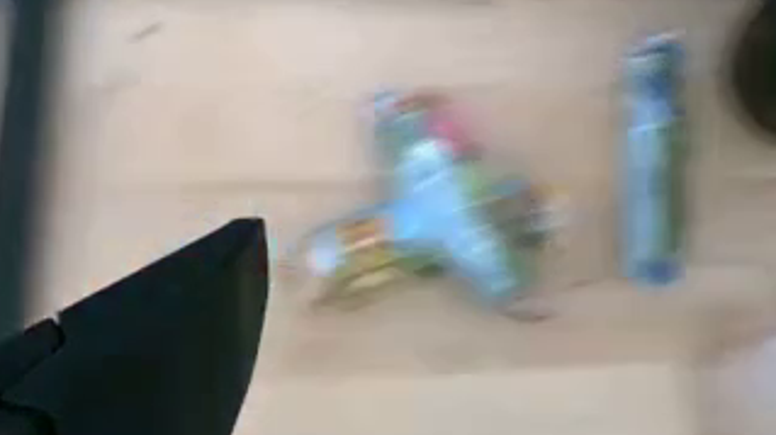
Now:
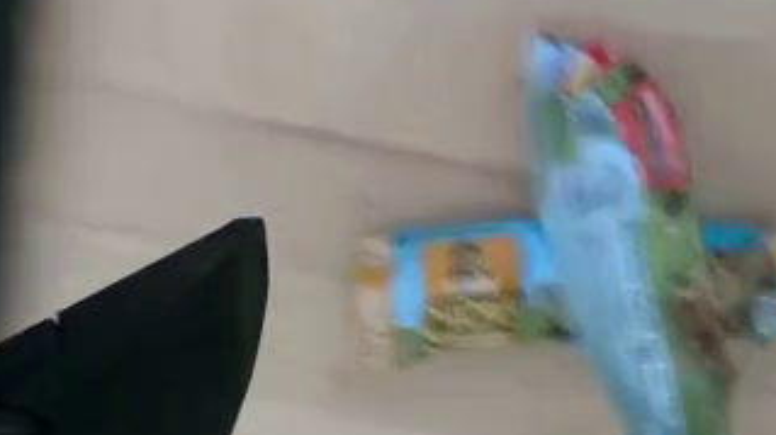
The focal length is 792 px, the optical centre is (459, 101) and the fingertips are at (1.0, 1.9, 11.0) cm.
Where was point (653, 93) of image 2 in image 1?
[446, 105]
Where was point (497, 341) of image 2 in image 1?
[387, 275]
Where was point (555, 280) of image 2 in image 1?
[415, 234]
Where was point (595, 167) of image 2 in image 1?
[422, 156]
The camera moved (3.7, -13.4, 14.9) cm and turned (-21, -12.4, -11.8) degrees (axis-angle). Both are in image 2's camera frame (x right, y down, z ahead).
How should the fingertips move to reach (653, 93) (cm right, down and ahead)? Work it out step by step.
Match in image 1: (446, 105)
Lens distortion: small
With the camera's turn undone = (446, 105) rotated by (21, 12.4, 11.8) degrees = (657, -185)
Shift in y = -185 − 93 = -278 px
Pixels from centre = -185 − 101 = -286 px
Depth = (focal length × move down − pixels from centre × move ahead) / shift = (792 × (-13.4) − (-286) × 14.9) / (-278) = (-10612.8 − (-4261.4)) / (-278) = -6351.4 / (-278) = 22.8 cm
Right of the camera = (x − centre x) × depth / focal length = (653 − 459) × 22.8 / 792 = 5.6 cm
Down from the camera = (y − centre y) × depth / focal length = (93 − 101) × 22.8 / 792 = -0.2 cm
From the fingertips = (right, down, depth) − fingertips = (5.6, -0.2, 22.8) − (1.0, 1.9, 11.0) = (4.6, -2.1, 11.8) cm
Would closing now pinch that exact spot? no
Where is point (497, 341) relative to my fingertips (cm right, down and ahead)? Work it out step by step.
Match in image 1: (387, 275)
Lens distortion: small
With the camera's turn undone = (387, 275) rotated by (21, 12.4, 11.8) degrees = (556, -18)
Shift in y = -18 − 341 = -359 px
Pixels from centre = -18 − 101 = -119 px
Depth = (focal length × move down − pixels from centre × move ahead) / shift = (792 × (-13.4) − (-119) × 14.9) / (-359) = (-10612.8 − (-1773.1)) / (-359) = -8839.7 / (-359) = 24.6 cm
Right of the camera = (x − centre x) × depth / focal length = (497 − 459) × 24.6 / 792 = 1.2 cm
Down from the camera = (y − centre y) × depth / focal length = (341 − 101) × 24.6 / 792 = 7.5 cm
From the fingertips = (right, down, depth) − fingertips = (1.2, 7.5, 24.6) − (1.0, 1.9, 11.0) = (0.2, 5.6, 13.6) cm
Would closing now pinch that exact spot? no
